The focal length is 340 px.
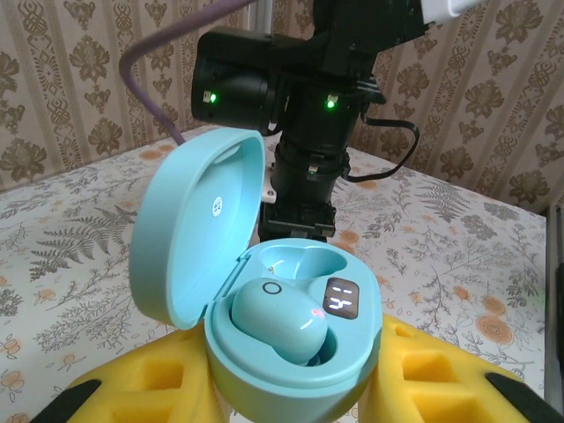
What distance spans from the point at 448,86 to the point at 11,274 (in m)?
0.769

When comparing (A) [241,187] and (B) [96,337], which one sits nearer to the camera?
(A) [241,187]

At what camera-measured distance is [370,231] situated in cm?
52.8

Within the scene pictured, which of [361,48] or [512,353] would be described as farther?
[512,353]

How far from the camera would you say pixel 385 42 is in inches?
8.33

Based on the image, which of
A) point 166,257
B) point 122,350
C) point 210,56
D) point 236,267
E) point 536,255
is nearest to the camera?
point 166,257

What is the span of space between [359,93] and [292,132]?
5.8 centimetres

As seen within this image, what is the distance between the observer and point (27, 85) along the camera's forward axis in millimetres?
509

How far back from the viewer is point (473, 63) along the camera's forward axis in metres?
0.637

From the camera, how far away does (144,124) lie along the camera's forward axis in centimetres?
70.3

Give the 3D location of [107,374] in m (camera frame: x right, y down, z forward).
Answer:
(-0.032, 0.030, 0.062)

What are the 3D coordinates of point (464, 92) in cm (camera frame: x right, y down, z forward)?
(35.2, -23.3, 66.6)

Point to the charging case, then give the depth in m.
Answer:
[292, 369], 0.062 m

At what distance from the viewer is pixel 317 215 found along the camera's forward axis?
0.298m

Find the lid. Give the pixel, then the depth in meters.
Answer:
(189, 238), 0.083 meters

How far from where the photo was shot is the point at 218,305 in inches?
3.00

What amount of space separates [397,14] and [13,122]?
56.8 cm

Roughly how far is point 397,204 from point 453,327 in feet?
0.832

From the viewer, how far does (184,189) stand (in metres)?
0.063
